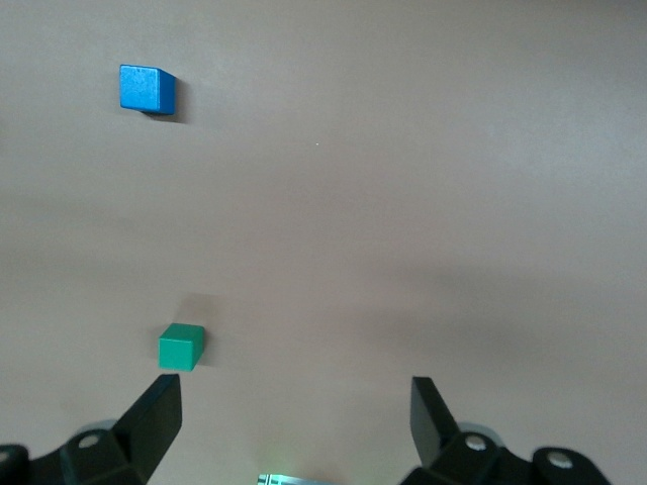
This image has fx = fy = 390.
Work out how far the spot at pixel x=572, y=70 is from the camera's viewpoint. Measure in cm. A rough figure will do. 51 cm.
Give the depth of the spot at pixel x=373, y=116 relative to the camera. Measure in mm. 526 mm.
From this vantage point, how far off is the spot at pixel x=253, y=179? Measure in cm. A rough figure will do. 55 cm.
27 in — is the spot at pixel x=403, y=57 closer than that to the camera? Yep.
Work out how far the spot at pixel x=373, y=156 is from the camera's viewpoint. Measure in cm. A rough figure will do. 54 cm.
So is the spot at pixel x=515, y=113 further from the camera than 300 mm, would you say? Yep.
